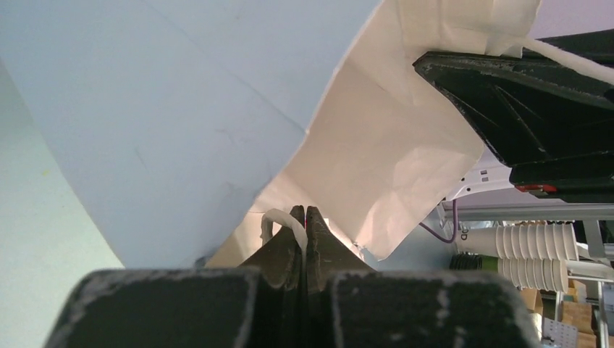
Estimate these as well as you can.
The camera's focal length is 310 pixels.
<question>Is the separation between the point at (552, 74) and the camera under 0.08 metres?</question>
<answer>No</answer>
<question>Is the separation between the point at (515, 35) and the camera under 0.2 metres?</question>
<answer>Yes</answer>
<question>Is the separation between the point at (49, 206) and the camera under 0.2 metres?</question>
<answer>No</answer>
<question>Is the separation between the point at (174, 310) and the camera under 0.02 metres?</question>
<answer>No</answer>
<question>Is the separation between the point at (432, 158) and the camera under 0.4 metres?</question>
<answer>Yes</answer>
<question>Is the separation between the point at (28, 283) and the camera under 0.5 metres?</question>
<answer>Yes</answer>
